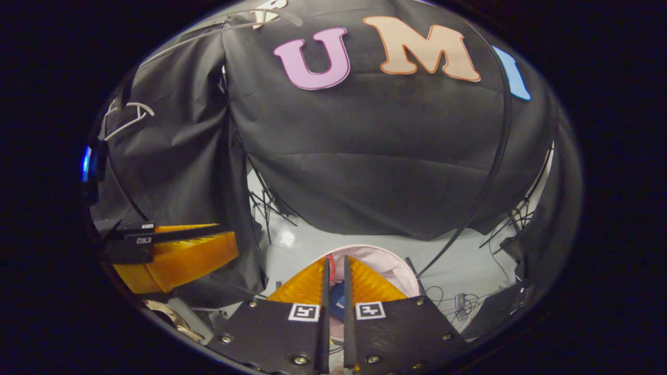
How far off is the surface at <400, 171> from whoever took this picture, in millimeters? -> 599 millimetres.
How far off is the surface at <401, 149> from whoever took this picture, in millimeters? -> 542 millimetres.
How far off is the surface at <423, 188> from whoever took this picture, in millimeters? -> 615 millimetres.
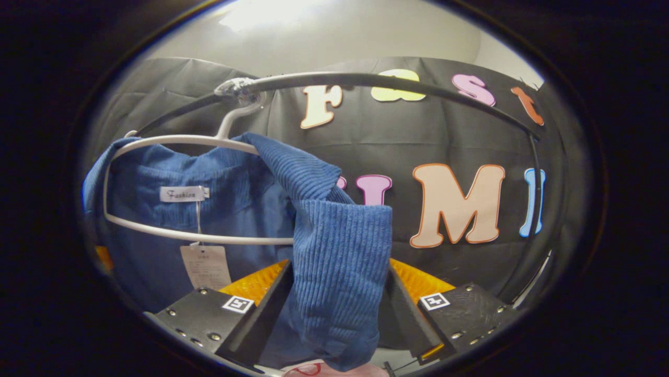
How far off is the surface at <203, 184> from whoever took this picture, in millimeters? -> 128 millimetres.
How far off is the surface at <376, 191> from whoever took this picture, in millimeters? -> 541 millimetres.
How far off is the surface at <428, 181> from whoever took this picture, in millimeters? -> 471 millimetres.
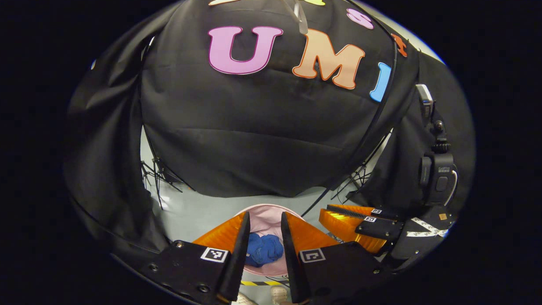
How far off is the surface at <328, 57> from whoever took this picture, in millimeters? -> 404 millimetres.
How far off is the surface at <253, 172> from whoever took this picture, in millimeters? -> 811 millimetres.
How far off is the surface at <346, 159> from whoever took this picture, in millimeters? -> 756 millimetres.
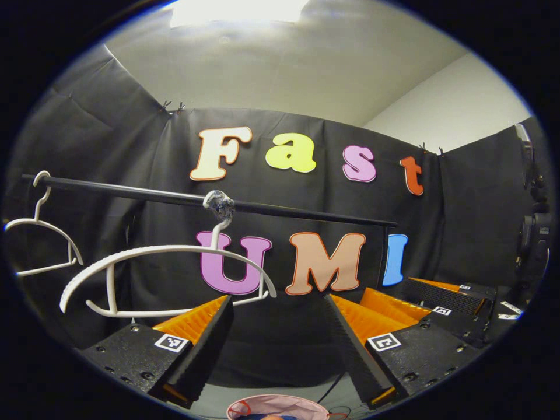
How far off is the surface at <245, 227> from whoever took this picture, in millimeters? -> 720 millimetres.
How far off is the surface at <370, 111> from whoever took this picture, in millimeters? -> 1613 millimetres.
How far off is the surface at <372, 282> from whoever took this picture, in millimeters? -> 678 millimetres.
